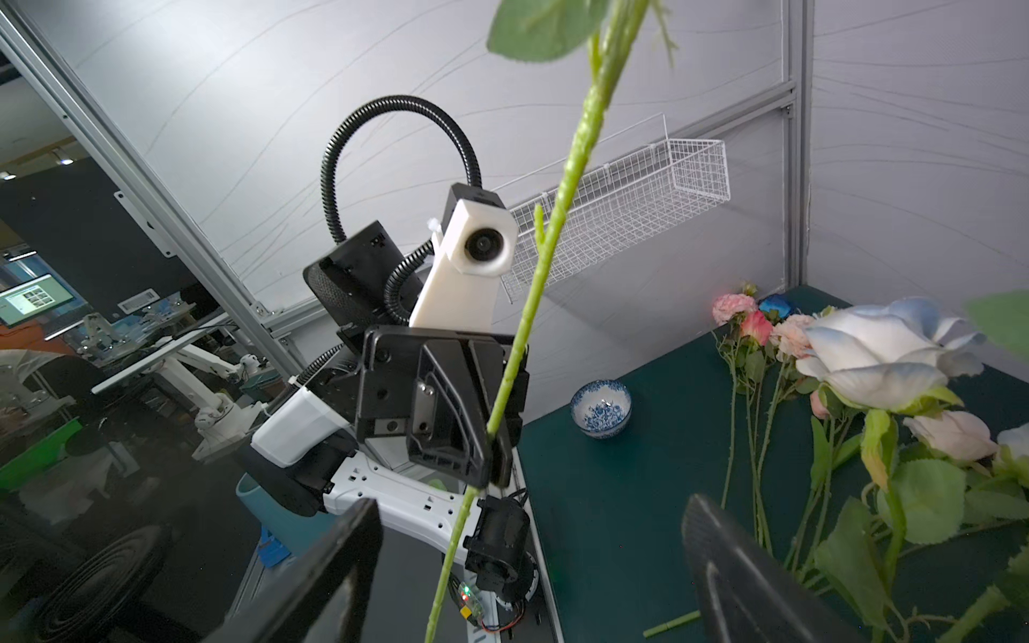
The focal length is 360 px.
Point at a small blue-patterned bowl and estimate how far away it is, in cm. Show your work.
Location: (602, 403)
Edges: (571, 409), (631, 409)
Size in the image = 631 - 571 = 60 px
Actual size ≈ 11.6 cm
Distance from the camera = focal length × actual size / size in the image = 360 × 11.6 / 60 = 69.6 cm
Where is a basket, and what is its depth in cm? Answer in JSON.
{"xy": [648, 191], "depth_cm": 66.7}
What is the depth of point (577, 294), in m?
0.74
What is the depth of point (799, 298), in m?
0.82
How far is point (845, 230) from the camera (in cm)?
72.9
